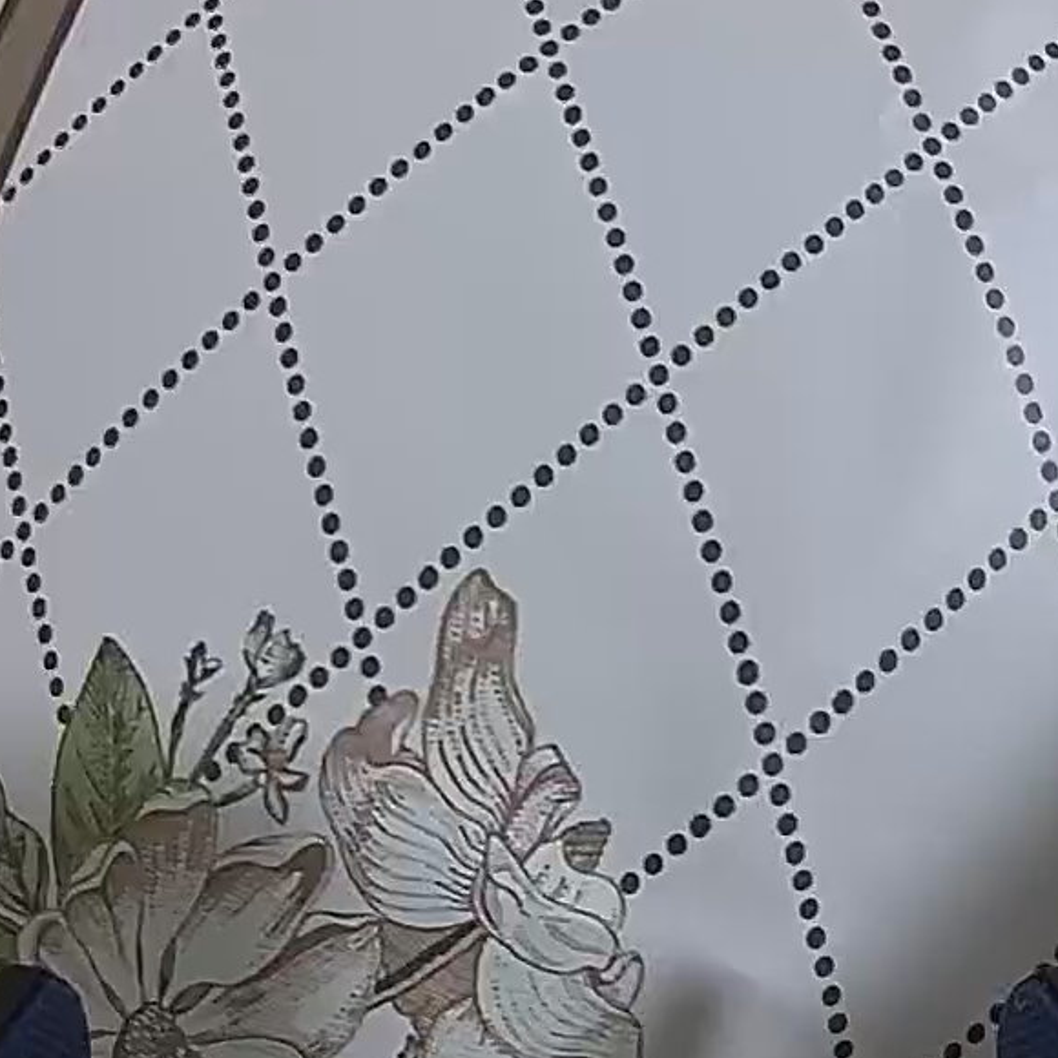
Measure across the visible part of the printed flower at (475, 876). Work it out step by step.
True size: about 5.5 cm
Edge pixels: (376, 911), (607, 830)
Size in pixels = sqrt((607 - 376)^2 + (911 - 830)^2) = 245 px
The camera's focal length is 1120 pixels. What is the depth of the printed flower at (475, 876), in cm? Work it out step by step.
Distance from the camera = focal length * true size / size in pixels = 1120 * 5.5 / 245 = 25.1 cm
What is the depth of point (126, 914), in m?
0.255
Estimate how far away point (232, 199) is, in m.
0.253
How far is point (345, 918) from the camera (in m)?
0.247
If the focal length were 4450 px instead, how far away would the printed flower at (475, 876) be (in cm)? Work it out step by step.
Distance from the camera = focal length * true size / size in pixels = 4450 * 5.5 / 245 = 99.9 cm
